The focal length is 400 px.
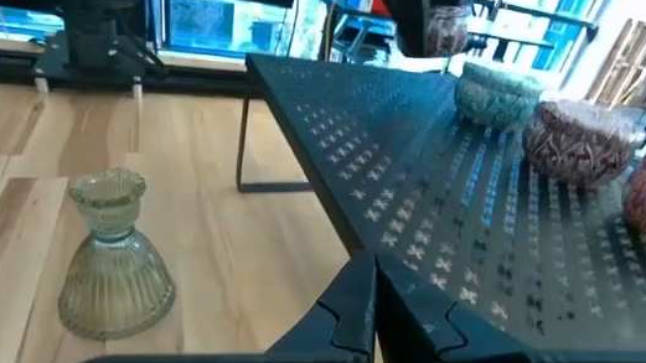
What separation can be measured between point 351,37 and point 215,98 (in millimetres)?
2560

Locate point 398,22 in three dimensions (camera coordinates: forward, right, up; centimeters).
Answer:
(33.9, 6.3, 13.2)

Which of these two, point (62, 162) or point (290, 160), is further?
point (290, 160)

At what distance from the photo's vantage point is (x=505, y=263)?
156 millimetres

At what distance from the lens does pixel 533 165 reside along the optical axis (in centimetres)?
24.4

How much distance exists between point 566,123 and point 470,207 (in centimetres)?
8.6

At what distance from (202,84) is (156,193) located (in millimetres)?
270

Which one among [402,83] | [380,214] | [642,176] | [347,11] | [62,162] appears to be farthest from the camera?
[347,11]

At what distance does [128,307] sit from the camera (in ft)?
0.822

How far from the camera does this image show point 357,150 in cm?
22.0

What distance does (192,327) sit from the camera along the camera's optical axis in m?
0.265

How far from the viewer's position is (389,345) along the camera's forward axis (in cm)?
8.3

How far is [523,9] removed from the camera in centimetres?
348.8

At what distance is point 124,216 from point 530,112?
27.1cm

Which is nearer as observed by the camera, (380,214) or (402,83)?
(380,214)

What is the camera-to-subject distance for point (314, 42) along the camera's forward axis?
293.6 centimetres

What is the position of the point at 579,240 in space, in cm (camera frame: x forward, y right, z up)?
(18.0, 11.9, -2.8)

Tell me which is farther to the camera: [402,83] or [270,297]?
[402,83]

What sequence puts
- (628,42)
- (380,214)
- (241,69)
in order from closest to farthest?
(380,214) → (241,69) → (628,42)

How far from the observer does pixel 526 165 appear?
0.249 metres

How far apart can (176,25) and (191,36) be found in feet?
0.415

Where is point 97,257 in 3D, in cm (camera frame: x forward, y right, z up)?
(24.2, -13.3, -4.5)

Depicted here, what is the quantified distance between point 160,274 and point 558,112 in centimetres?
26.6
